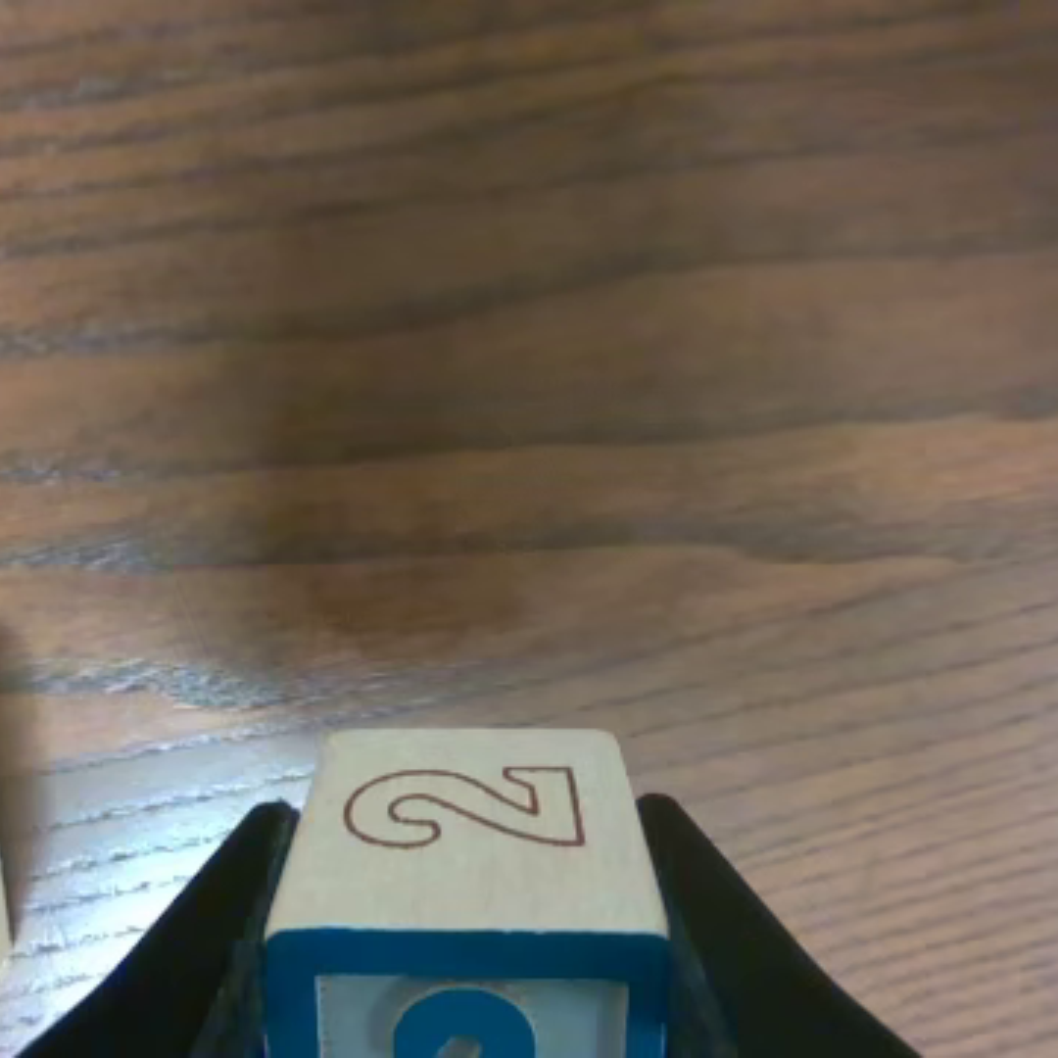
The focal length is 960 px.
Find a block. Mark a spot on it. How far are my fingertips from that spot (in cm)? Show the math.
Where the fingertips would meet: pixel (444, 875), depth ~ 9.5 cm
Block: pixel (465, 927), depth ~ 7.2 cm
Forward = object depth - fingertip depth = 7.2 - 9.5 = -2.3 cm
Right of the fingertips ~ 0.2 cm
Down from the fingertips ~ -0.4 cm
Total distance = sqrt(forward**2 + right**2 + down**2) = sqrt((-2.3)**2 + 0.2**2 + (-0.4)**2) = 2.3 cm
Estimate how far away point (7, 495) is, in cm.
13.4
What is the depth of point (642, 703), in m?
0.142
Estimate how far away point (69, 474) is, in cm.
13.4
